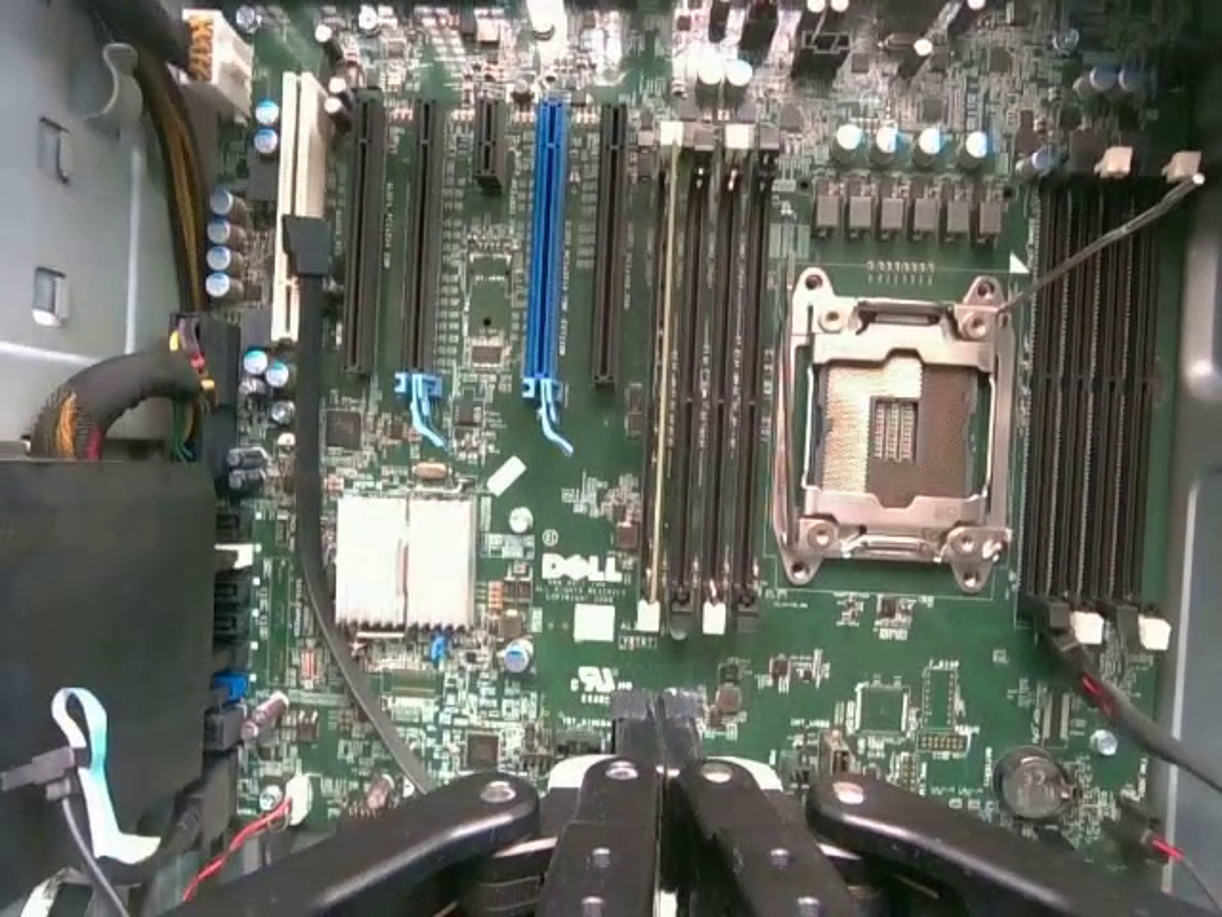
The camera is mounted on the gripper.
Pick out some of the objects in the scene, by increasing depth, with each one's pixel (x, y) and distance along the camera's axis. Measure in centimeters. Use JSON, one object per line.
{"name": "black cable", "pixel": [96, 877], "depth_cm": 15.2}
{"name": "black cable", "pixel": [308, 241], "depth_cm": 23.3}
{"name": "cylindrical capacitor", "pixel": [915, 56], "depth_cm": 23.5}
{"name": "cylindrical capacitor", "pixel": [972, 151], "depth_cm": 23.7}
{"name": "cylindrical capacitor", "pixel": [927, 151], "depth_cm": 23.7}
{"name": "cylindrical capacitor", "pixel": [886, 146], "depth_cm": 23.8}
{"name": "cylindrical capacitor", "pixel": [848, 140], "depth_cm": 23.9}
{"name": "black RAM slot", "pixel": [363, 243], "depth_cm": 24.3}
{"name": "black RAM slot", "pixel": [424, 220], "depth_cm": 24.3}
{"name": "blue PCIe slot", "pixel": [545, 285], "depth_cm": 24.4}
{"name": "black RAM slot", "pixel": [611, 188], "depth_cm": 24.4}
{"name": "black expansion slot", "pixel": [743, 558], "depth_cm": 24.6}
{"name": "cylindrical capacitor", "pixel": [264, 717], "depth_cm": 24.6}
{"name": "cylindrical capacitor", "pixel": [224, 203], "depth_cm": 24.6}
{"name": "cylindrical capacitor", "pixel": [220, 287], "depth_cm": 24.7}
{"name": "cylindrical capacitor", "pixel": [226, 232], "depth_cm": 24.7}
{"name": "cylindrical capacitor", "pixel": [220, 258], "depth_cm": 24.7}
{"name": "green computer motherboard", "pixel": [636, 375], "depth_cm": 25.0}
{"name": "cylindrical capacitor", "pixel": [283, 413], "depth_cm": 25.3}

